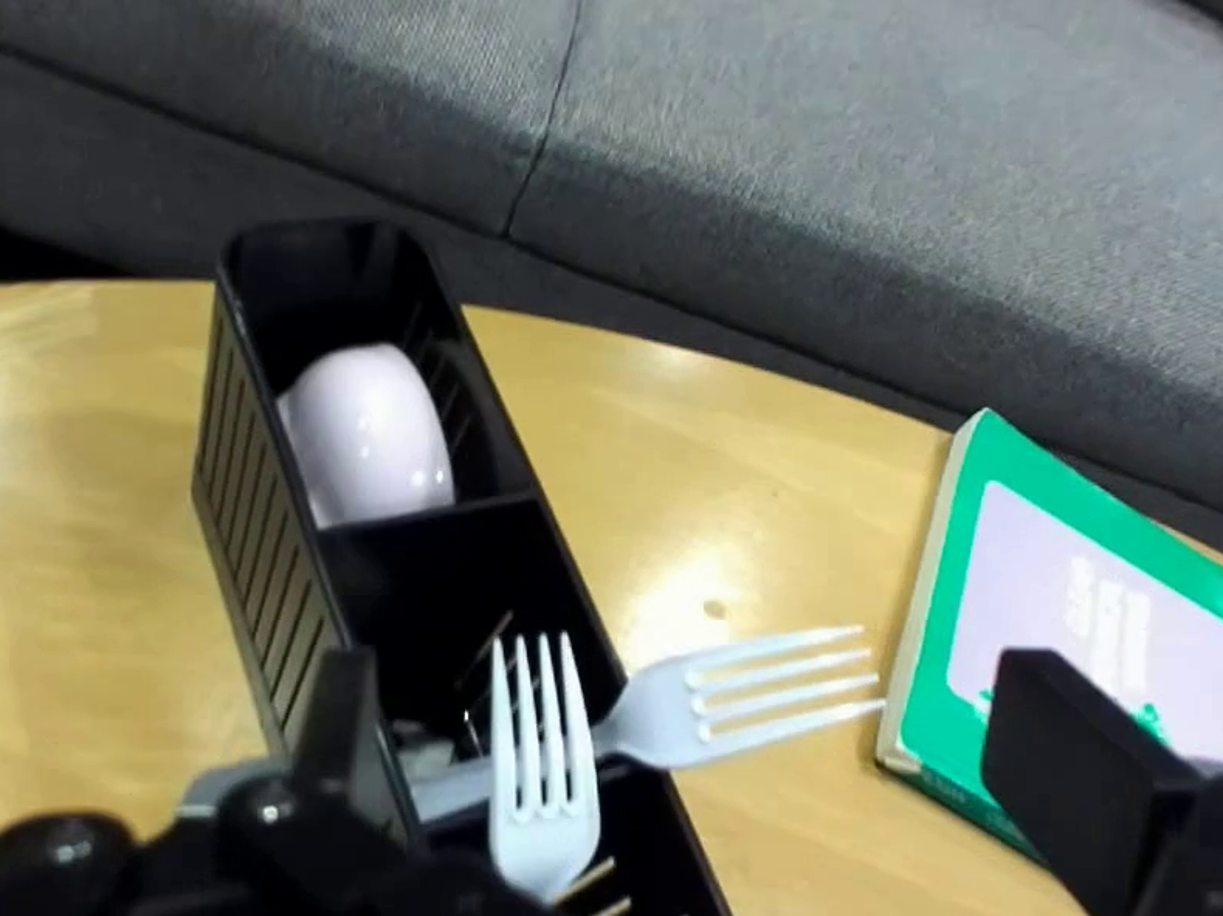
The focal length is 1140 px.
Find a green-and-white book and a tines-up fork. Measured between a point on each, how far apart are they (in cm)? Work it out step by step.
Green-and-white book: at (1185, 614), depth ≈ 51.9 cm
Tines-up fork: at (541, 829), depth ≈ 23.8 cm
Gap across the image ≈ 31.4 cm
Depth gap = 51.9 - 23.8 = 28.1 cm
Distance = sqrt(gap across the image^2 + depth gap^2) = sqrt(31.4^2 + 28.1^2) = 42.1 cm
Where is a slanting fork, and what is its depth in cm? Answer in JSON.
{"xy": [681, 713], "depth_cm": 24.9}
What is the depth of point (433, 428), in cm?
32.1
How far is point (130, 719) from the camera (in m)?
0.344
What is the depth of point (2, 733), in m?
0.330
